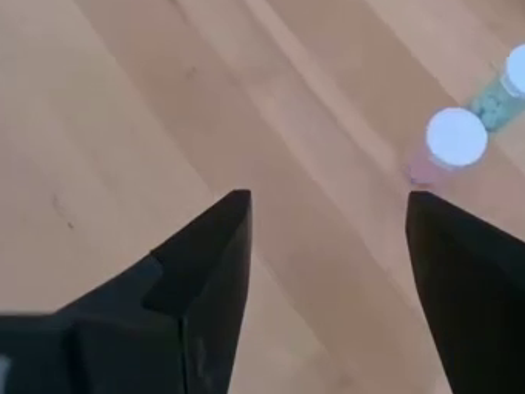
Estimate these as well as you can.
| the white cap seen at <458, 136> grip opening (meters) | 0.03 |
| estimated depth of the white cap seen at <458, 136> (meters) | 0.22 |
